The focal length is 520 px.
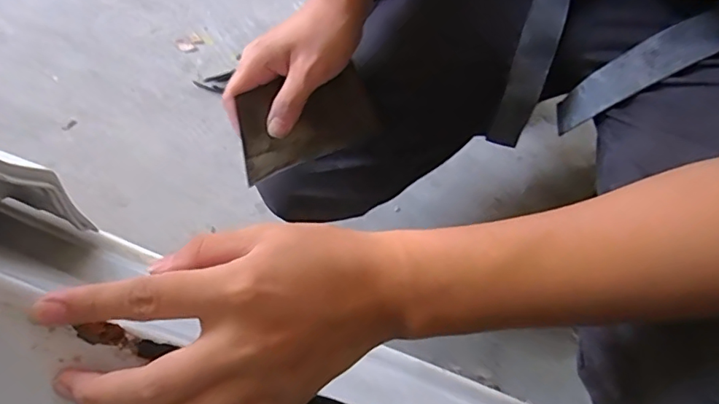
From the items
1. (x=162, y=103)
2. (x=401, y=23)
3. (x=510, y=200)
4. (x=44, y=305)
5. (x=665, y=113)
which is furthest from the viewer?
(x=162, y=103)

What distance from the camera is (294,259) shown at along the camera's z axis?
253 millimetres

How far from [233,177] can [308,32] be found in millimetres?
407

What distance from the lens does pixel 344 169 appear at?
0.507 metres

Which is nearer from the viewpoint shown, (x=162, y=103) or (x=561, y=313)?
(x=561, y=313)

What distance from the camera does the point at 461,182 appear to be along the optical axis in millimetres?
754

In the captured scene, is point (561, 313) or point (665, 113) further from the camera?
point (665, 113)

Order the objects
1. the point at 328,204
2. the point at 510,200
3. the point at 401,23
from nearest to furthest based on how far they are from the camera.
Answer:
the point at 401,23, the point at 328,204, the point at 510,200

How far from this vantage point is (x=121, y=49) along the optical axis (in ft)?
2.815

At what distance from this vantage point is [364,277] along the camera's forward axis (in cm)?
25.9

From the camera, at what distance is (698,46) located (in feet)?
1.246

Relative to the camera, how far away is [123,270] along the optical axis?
45.0 centimetres

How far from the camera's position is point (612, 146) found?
0.420 m

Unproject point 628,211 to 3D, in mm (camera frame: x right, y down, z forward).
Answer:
(134, 5, 261)

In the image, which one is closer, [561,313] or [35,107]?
[561,313]

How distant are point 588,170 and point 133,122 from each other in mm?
683

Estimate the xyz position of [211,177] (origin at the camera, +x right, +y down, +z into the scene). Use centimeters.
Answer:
(-21.7, -3.6, 76.9)

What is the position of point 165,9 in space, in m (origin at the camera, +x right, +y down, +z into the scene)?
(-0.326, -0.324, 0.877)

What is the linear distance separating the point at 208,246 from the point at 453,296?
128mm

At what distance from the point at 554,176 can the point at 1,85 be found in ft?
2.841

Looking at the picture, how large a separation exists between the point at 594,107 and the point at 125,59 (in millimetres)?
724

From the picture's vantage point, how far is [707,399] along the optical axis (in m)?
0.273

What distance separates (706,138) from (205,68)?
701 mm
